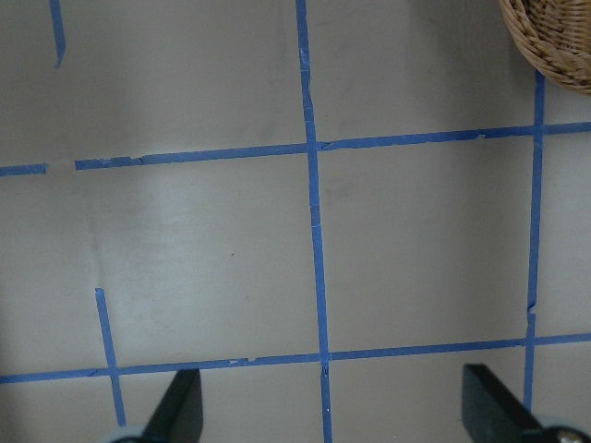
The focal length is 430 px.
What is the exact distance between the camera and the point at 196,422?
0.138 metres

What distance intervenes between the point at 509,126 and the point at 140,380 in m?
0.491

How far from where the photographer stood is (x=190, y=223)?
18.10 inches

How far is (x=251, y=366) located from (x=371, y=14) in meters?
0.397

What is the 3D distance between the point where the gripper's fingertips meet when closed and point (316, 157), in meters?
0.312

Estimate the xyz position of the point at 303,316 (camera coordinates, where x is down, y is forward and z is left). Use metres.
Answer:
(0.106, 0.481, -0.007)

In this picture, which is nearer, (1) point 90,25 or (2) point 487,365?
(1) point 90,25

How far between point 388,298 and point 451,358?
0.105 meters

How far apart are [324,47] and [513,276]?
31.9cm

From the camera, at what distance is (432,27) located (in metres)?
0.422

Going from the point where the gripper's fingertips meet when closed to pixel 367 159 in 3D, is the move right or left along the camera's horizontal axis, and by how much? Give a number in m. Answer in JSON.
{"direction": "right", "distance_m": 0.061}

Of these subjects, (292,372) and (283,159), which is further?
(292,372)

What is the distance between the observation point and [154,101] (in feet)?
1.427

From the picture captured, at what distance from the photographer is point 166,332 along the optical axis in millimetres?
484

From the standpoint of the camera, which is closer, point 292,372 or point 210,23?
point 210,23

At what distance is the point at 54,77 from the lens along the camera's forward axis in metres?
0.431

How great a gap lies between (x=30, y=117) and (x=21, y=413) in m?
0.345

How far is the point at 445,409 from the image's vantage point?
1.656 ft

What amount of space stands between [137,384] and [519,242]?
0.459 metres

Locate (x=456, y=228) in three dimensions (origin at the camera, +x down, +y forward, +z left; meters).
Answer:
(0.007, 0.462, -0.171)

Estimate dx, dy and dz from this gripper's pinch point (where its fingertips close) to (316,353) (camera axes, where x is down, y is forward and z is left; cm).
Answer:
(9.3, 33.0, -1.0)

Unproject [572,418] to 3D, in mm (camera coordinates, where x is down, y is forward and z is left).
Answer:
(235, 507, -327)

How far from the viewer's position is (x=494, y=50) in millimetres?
427

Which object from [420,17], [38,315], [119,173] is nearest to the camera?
[420,17]

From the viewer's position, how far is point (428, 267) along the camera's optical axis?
1.544 ft

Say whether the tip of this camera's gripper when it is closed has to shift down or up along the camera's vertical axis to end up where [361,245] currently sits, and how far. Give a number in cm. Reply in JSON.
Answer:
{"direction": "up", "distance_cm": 3.2}

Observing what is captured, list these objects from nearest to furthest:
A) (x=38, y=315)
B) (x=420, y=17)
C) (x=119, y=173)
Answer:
(x=420, y=17)
(x=119, y=173)
(x=38, y=315)
